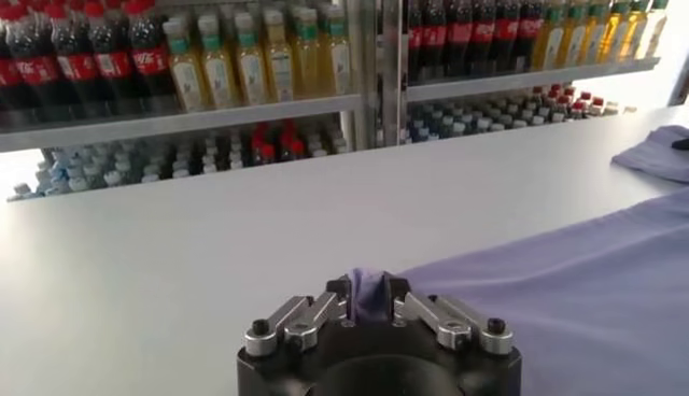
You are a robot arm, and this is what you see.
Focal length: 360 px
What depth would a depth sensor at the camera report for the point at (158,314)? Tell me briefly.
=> Estimated at 0.277 m.
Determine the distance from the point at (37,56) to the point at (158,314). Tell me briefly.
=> Around 0.611 m, point to point.
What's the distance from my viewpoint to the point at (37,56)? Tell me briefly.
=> I'd estimate 0.608 m.
